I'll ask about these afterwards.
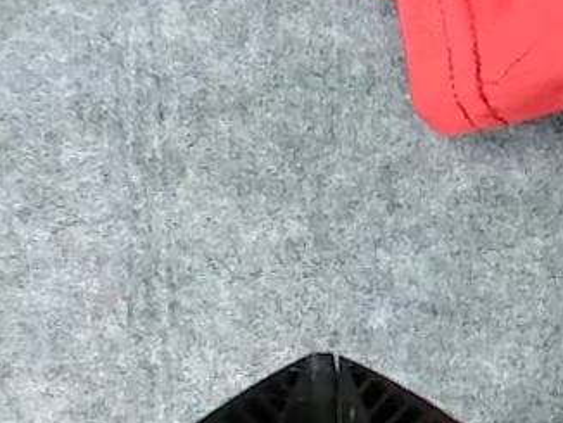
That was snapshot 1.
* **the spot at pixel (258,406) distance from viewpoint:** 0.118 metres
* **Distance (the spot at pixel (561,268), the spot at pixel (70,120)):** 0.145 metres
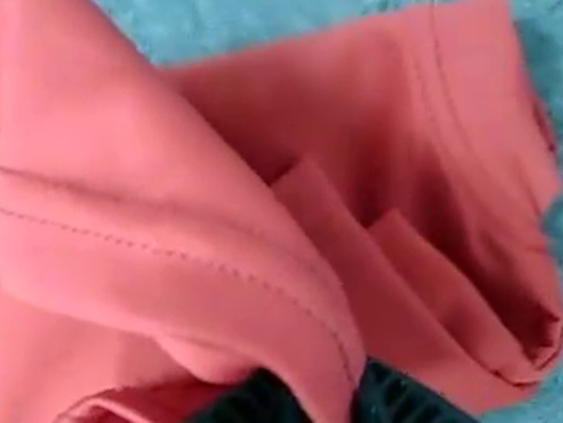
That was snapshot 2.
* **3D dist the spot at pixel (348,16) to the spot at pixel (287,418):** 0.131 metres
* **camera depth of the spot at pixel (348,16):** 0.218 metres
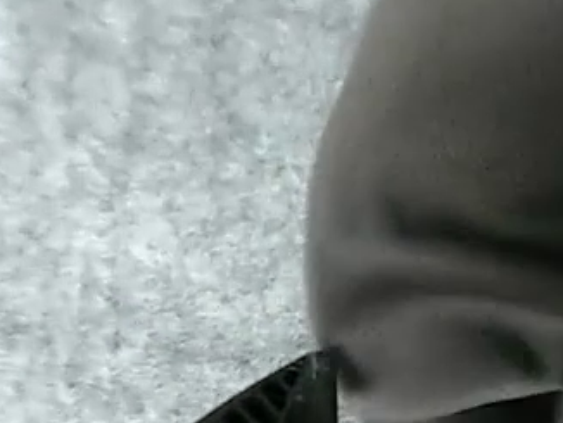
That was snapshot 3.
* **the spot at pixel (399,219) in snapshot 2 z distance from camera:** 0.211 metres
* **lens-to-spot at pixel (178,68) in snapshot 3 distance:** 0.114 metres
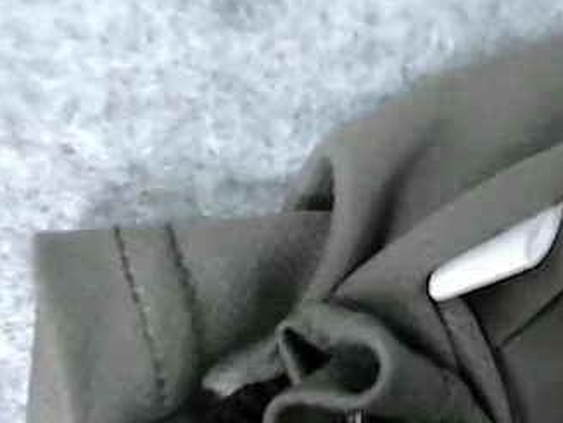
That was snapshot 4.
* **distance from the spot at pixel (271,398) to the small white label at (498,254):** 0.040 metres
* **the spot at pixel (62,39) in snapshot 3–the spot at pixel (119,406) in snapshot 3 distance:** 0.073 metres
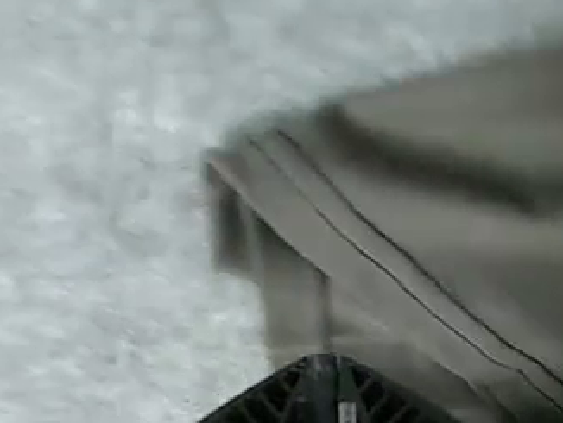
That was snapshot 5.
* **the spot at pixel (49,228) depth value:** 0.227 metres
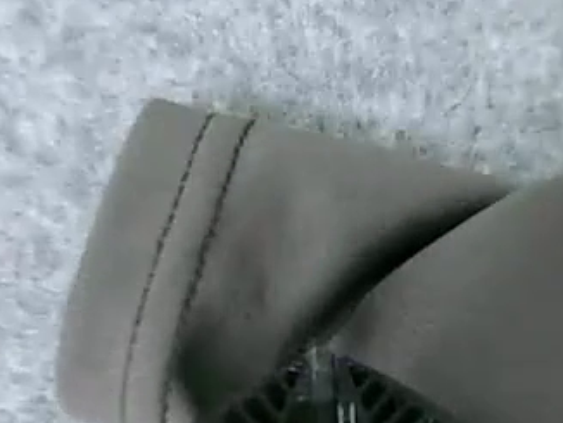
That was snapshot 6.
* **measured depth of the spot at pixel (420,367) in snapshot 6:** 0.144 metres
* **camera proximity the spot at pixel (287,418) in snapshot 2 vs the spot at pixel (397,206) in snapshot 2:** the spot at pixel (287,418) in snapshot 2
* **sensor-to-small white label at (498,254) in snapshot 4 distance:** 0.114 metres
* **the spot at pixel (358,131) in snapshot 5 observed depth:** 0.206 metres
